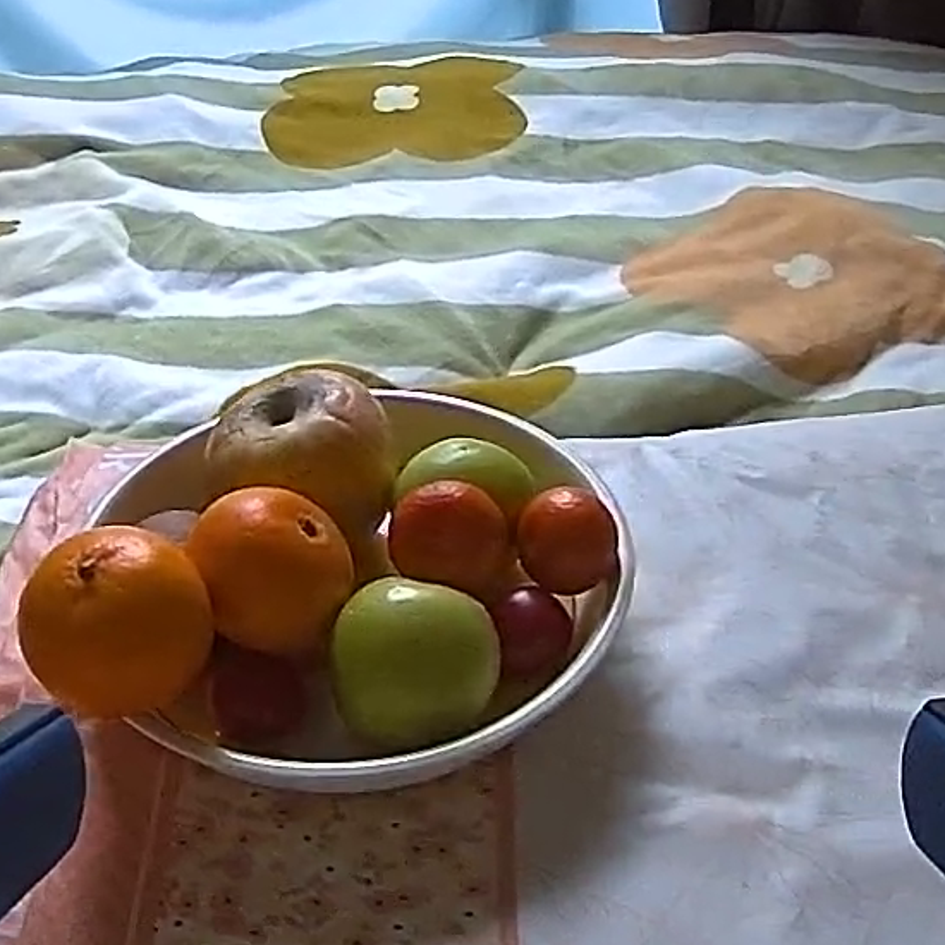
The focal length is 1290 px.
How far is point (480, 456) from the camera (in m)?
0.45
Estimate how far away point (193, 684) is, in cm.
37.3
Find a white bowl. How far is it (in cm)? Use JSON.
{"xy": [579, 667], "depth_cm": 39.6}
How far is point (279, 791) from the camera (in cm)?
39.9
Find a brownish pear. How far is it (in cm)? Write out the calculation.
Pixel: (299, 438)
Opposite edges: (214, 423), (390, 461)
Span in pixels = √((390 - 214)² + (461 - 423)²) = 180 px
Physical span ≈ 6.7 cm
Distance = focal length · physical span / span in pixels = 1290 · 6.7 / 180 = 48.0 cm
